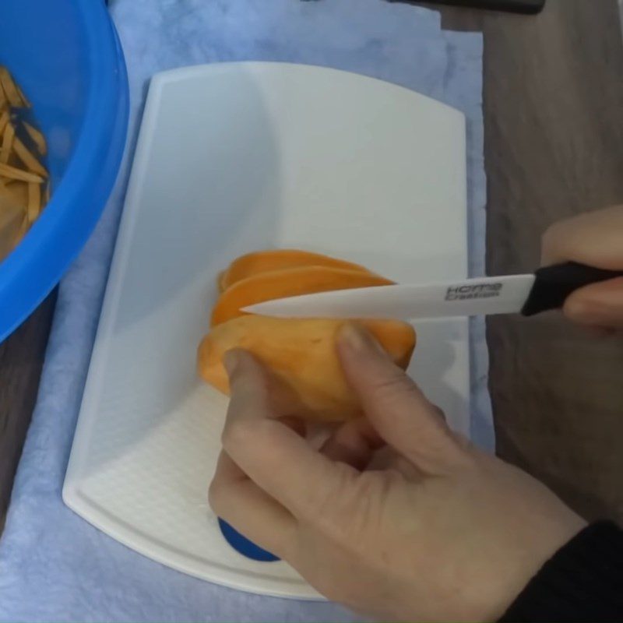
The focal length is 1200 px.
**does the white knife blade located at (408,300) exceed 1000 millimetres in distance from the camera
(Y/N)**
N

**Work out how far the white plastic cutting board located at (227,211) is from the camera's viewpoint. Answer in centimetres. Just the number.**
62.2

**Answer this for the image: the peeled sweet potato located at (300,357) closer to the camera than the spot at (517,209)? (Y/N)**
Y

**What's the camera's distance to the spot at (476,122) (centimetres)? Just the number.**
70.2

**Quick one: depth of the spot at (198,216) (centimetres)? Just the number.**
61.8

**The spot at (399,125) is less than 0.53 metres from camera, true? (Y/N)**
N

